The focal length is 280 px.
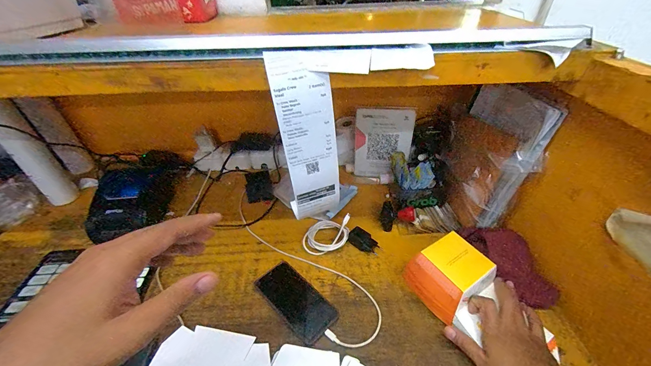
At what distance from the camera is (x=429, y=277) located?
0.485m

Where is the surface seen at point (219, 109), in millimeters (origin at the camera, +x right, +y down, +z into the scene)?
(-309, -213, 826)

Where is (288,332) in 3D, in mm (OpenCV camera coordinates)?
(-64, 254, 485)

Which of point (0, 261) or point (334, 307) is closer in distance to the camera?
point (334, 307)

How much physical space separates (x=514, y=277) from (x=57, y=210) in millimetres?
1072

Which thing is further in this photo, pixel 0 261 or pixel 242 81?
pixel 0 261

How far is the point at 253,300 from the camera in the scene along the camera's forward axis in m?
0.536

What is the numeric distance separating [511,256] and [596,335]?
6.44 inches

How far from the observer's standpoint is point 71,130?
0.770m

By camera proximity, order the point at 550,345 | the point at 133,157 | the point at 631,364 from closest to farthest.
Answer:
the point at 631,364 < the point at 550,345 < the point at 133,157

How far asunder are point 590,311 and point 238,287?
0.586 meters

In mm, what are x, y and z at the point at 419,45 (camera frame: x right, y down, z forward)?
(126, -186, 382)

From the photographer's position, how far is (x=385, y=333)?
47.8 centimetres

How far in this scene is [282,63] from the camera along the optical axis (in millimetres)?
370

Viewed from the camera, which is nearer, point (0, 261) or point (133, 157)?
point (0, 261)

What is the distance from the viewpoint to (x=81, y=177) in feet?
2.666

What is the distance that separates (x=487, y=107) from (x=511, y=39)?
242mm

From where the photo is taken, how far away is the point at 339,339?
1.543ft

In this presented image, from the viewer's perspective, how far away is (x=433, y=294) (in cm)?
48.1

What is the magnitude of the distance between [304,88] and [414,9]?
49.7 cm

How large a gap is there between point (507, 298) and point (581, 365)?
135mm

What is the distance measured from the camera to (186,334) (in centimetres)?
46.9

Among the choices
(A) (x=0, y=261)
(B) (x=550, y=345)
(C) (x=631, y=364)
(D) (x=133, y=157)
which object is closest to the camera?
(C) (x=631, y=364)
